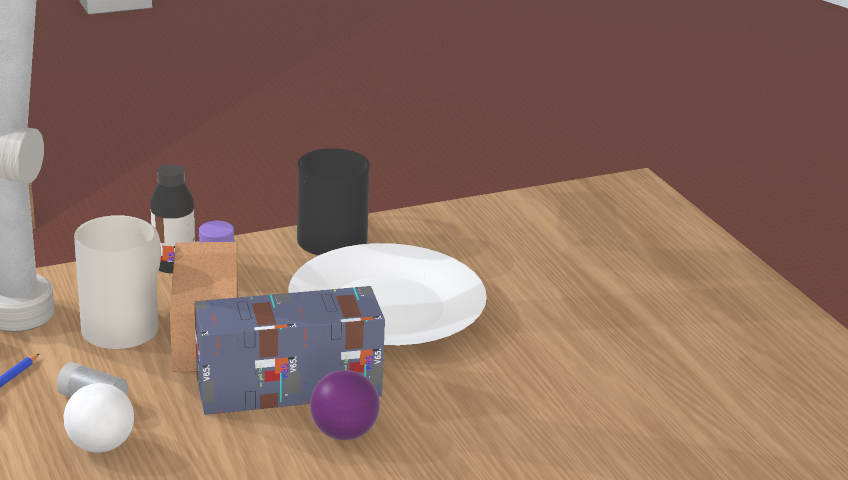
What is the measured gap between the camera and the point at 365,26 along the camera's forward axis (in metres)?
4.440

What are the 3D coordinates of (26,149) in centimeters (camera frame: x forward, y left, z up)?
(151.4, 39.5, 9.0)

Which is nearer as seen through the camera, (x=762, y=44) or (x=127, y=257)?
(x=127, y=257)

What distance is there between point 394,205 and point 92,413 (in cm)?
210.3

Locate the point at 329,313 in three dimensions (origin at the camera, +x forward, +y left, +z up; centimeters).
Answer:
(148.3, 9.2, -7.2)

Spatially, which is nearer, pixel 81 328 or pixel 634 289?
pixel 81 328

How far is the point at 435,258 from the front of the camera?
173.7cm

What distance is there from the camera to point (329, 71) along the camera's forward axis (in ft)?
13.556

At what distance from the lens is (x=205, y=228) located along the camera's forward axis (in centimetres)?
167.2

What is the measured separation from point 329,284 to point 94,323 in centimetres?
26.9

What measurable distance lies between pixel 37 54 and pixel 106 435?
2.937 m

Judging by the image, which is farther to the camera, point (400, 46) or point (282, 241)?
point (400, 46)

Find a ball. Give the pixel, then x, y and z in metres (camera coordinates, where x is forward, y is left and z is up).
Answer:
(344, 405), at (1.417, 0.074, -0.154)

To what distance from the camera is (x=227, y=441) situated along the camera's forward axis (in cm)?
144.7

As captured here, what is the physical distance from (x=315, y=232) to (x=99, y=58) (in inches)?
100.28

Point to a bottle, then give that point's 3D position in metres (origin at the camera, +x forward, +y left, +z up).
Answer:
[172, 212], at (1.680, 0.277, 0.030)

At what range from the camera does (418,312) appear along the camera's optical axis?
5.447 feet

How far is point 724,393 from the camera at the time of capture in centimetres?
155.7

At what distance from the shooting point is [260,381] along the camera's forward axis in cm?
147.9
